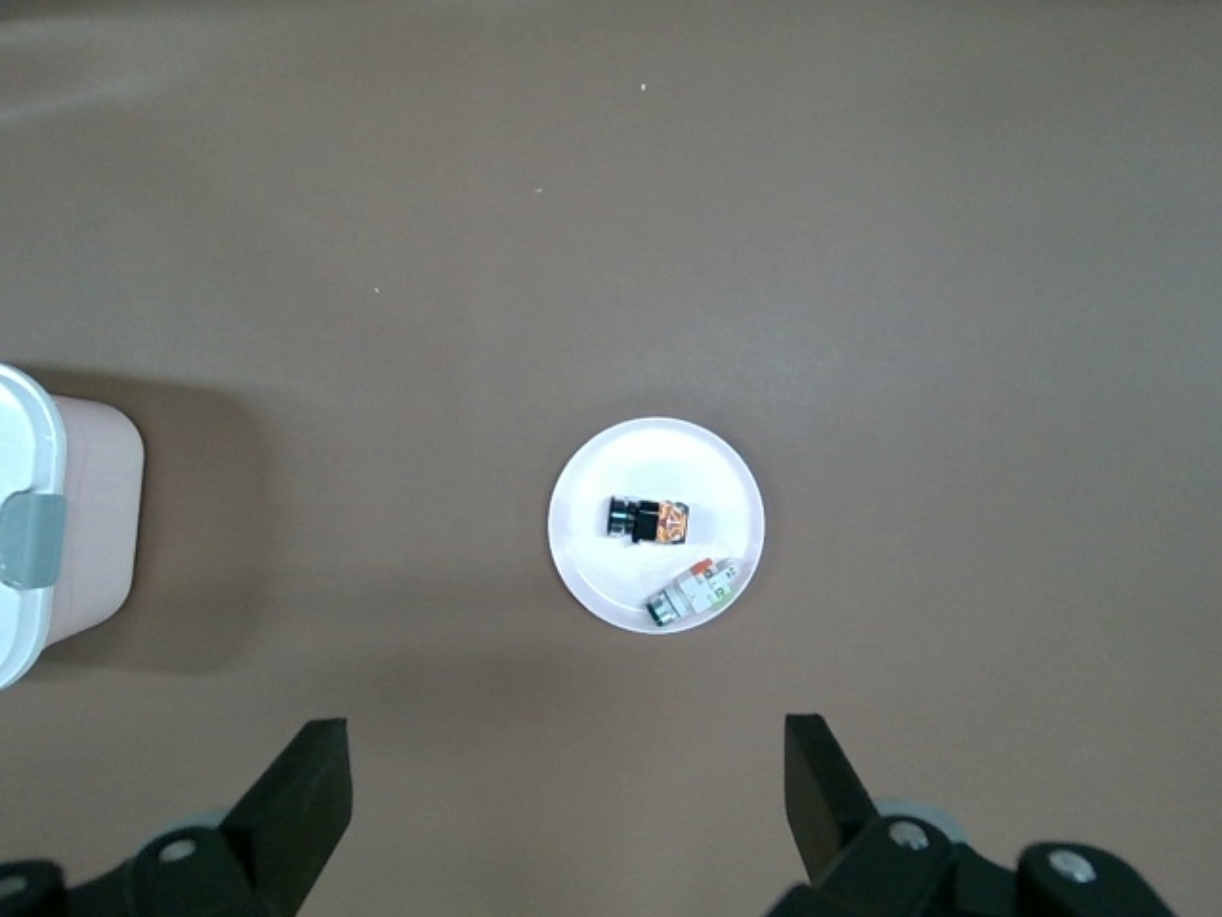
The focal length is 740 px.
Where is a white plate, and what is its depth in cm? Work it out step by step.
Location: (652, 457)
Edge pixels: (548, 526), (764, 526)
Size in pixels = 764 - 548 = 216 px
Physical size ≈ 18.5 cm
Depth = focal length · physical size / size in pixels = 740 · 18.5 / 216 = 63.4 cm
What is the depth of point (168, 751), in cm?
65.4
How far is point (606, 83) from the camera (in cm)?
64.5
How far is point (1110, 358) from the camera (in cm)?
63.9
